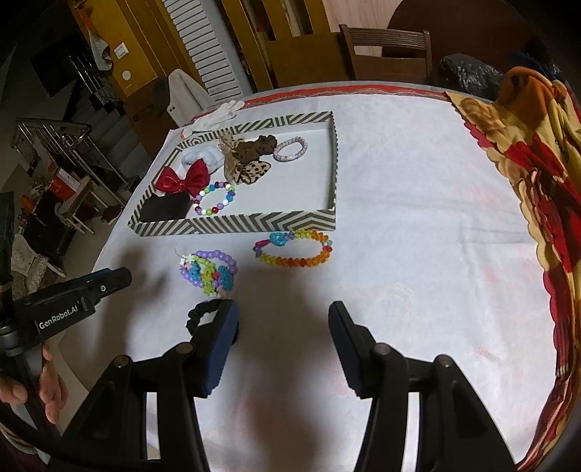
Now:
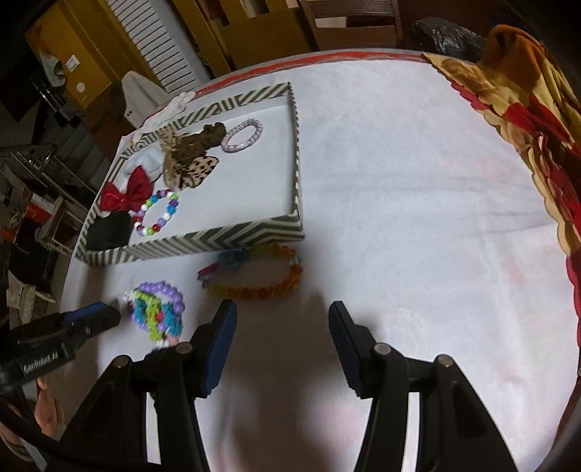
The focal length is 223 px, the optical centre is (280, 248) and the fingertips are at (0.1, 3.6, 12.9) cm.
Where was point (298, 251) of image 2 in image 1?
[330, 237]
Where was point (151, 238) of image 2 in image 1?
[208, 218]
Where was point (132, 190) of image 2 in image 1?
[191, 178]
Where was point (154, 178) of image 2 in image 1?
[211, 171]
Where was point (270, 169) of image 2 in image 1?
[313, 178]
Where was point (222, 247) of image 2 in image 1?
[274, 228]
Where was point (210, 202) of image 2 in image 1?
[263, 196]
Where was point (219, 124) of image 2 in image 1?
[272, 137]
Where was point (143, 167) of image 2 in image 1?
[204, 161]
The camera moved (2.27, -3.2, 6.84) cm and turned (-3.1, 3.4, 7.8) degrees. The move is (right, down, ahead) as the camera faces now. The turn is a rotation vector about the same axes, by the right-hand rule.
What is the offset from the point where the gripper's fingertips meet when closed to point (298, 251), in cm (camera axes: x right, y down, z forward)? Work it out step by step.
Match in image 1: (330, 237)
Lens distortion: small
Corrected for the turn = (330, 237) rotated by (3.1, -3.4, -7.8) degrees = (314, 219)
Parallax in y = 219 - 251 = -32 px
Pixels from centre = 219 - 248 = -29 px
Depth = (focal length * move down - pixels from centre * move ahead) / parallax = (223 * (-3.2) - (-29) * 6.84) / (-32) = (-713.6 - (-198.36)) / (-32) = -515.24 / (-32) = 16.1 cm
Right of the camera = (x - centre x) * depth / focal length = (298 - 280) * 16.1 / 223 = 1.3 cm
Down from the camera = (y - centre y) * depth / focal length = (251 - 248) * 16.1 / 223 = 0.2 cm
Offset = (right, down, depth) - fingertips = (1.3, 0.2, 16.1) - (0.1, 3.6, 12.9) = (1.2, -3.4, 3.2) cm
Between the fingers? no
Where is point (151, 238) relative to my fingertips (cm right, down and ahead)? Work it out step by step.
Match in image 1: (208, 218)
Lens distortion: too large to triangulate
Estimated depth ~ 22.5 cm
Right of the camera ~ -14.8 cm
Down from the camera ~ -1.1 cm
Offset = (right, down, depth) - fingertips = (-14.8, -1.1, 22.5) - (0.1, 3.6, 12.9) = (-14.9, -4.7, 9.6) cm
Between the fingers? no
